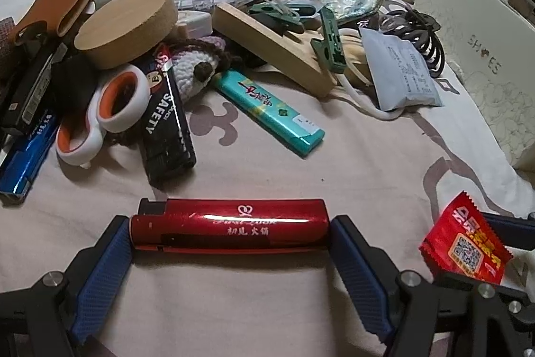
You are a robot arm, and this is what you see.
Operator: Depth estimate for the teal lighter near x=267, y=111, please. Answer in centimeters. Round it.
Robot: Roughly 17 cm.
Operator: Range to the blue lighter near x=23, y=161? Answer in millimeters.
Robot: About 122 mm.
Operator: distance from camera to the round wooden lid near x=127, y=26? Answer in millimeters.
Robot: 141 mm from the camera.
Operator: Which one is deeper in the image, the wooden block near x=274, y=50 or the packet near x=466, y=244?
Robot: I think the wooden block.
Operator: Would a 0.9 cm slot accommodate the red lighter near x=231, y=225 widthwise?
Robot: no
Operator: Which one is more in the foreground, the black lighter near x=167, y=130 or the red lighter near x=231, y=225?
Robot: The red lighter is nearer.
